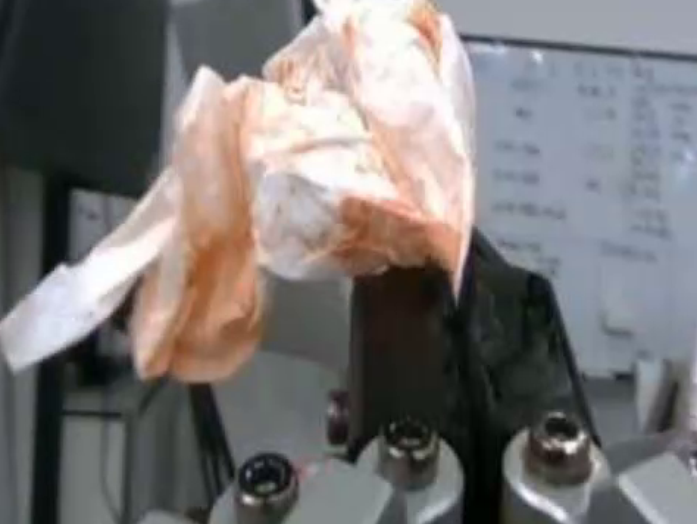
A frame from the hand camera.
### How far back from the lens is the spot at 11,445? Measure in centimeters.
~114.9 cm

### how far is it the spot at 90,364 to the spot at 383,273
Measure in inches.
~73.5 in

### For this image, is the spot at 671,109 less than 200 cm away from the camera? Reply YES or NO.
NO

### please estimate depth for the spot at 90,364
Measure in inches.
~73.4 in

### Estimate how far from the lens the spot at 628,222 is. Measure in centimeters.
~271.5 cm

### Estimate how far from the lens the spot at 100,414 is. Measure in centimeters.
~176.4 cm

